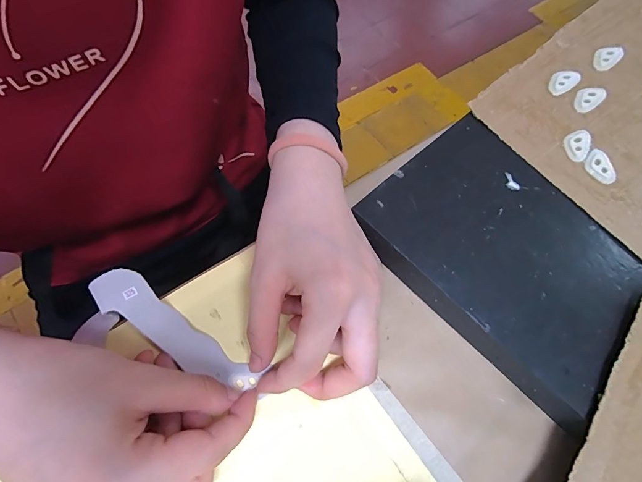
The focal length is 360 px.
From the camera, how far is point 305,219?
20.0 centimetres

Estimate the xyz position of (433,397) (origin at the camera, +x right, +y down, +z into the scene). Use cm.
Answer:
(6.8, 9.4, 21.6)

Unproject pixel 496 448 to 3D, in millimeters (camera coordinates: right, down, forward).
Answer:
(100, 118, 204)

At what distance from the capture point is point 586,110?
0.270 meters

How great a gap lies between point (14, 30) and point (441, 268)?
258 mm

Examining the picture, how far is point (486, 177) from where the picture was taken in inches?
10.21

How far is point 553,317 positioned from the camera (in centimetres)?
21.3

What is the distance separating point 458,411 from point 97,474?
0.184m

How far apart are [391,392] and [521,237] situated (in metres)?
0.132

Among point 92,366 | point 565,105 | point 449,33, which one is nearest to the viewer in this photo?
point 92,366

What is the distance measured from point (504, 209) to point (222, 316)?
0.202 m

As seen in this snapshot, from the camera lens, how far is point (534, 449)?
0.666ft

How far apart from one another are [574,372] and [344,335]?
0.429ft

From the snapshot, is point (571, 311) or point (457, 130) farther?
point (457, 130)

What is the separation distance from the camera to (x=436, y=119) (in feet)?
4.271

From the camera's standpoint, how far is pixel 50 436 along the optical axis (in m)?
0.141

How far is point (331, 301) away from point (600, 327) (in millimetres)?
165

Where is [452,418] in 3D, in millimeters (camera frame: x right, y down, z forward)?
(78, 104, 212)

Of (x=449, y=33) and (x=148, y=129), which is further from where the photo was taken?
(x=449, y=33)

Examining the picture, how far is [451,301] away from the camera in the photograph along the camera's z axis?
218 mm

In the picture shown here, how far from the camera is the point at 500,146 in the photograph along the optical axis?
0.891 ft

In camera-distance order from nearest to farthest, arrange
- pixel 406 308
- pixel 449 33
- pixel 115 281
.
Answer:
1. pixel 115 281
2. pixel 406 308
3. pixel 449 33

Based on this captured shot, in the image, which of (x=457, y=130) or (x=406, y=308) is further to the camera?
(x=457, y=130)
